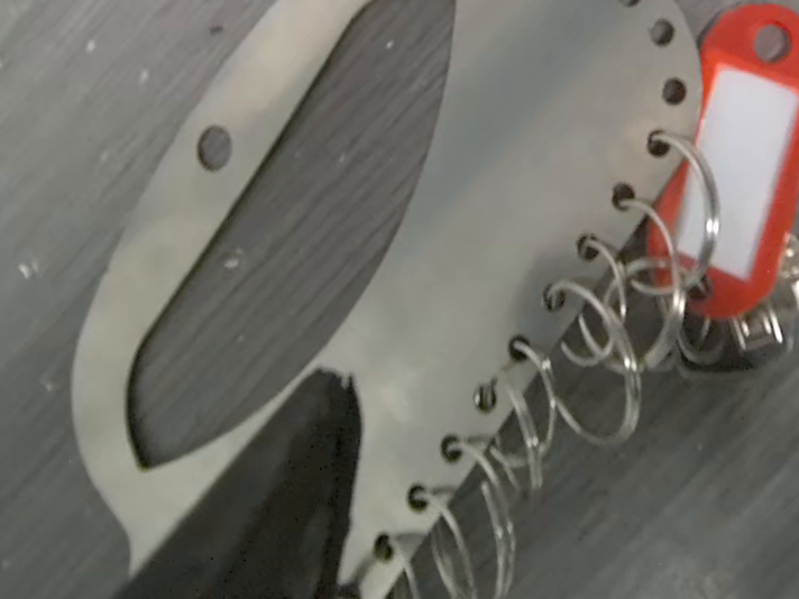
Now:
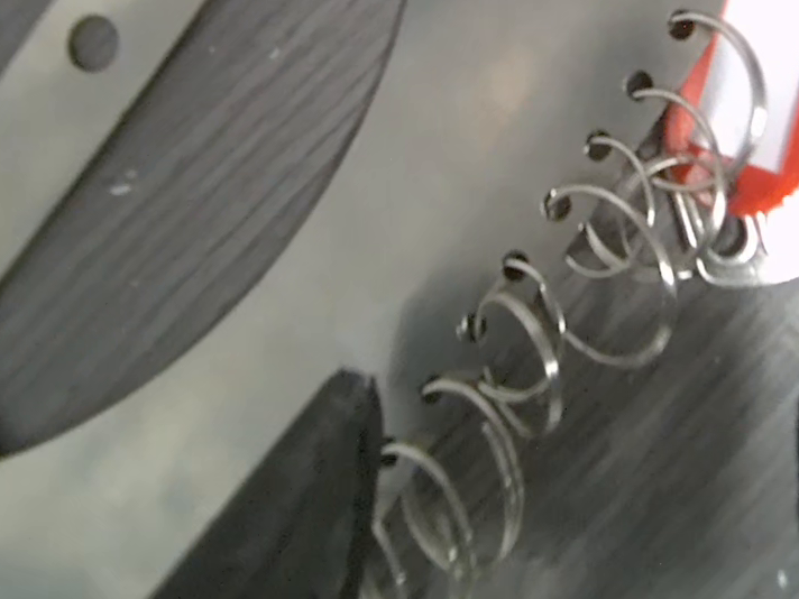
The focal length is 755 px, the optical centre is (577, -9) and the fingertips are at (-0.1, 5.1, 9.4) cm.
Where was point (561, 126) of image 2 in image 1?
[558, 228]
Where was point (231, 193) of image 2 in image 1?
[309, 271]
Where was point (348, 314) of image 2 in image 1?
[389, 375]
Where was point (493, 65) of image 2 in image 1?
[503, 174]
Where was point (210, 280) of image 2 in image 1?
[293, 341]
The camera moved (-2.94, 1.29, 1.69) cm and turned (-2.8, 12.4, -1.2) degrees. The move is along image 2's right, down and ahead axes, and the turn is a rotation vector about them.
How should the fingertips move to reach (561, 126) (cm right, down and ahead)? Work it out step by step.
In image 1: (558, 228)
Lens distortion: small
Without the rotation = (558, 228) rotated by (2.8, -12.4, 1.2) degrees = (388, 192)
Shift in x = 388 - 561 = -173 px
Pixels from centre = 388 - 577 = -189 px
Depth = (focal length · move right - pixels from centre · move ahead) / shift = (755 · (-2.94) - (-189) · 1.69) / (-173) = (-2219.7 - (-319.41)) / (-173) = -1900.29 / (-173) = 11.0 cm
Right of the camera ≈ -0.2 cm
Down from the camera ≈ 1.8 cm
From the fingertips = (right, down, depth) - fingertips = (-0.2, 1.8, 11.0) - (-0.1, 5.1, 9.4) = (-0.1, -3.3, 1.6) cm
Between the fingers? no
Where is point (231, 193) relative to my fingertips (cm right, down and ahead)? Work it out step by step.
In image 1: (309, 271)
Lens distortion: small
Without the rotation = (309, 271) rotated by (2.8, -12.4, 1.2) degrees = (107, 250)
Shift in x = 107 - 231 = -124 px
Pixels from centre = 107 - 577 = -470 px
Depth = (focal length · move right - pixels from centre · move ahead) / shift = (755 · (-2.94) - (-470) · 1.69) / (-124) = (-2219.7 - (-794.3)) / (-124) = -1425.4 / (-124) = 11.5 cm
Right of the camera ≈ -5.3 cm
Down from the camera ≈ 2.9 cm
From the fingertips = (right, down, depth) - fingertips = (-5.3, 2.9, 11.5) - (-0.1, 5.1, 9.4) = (-5.2, -2.2, 2.1) cm
Between the fingers? no
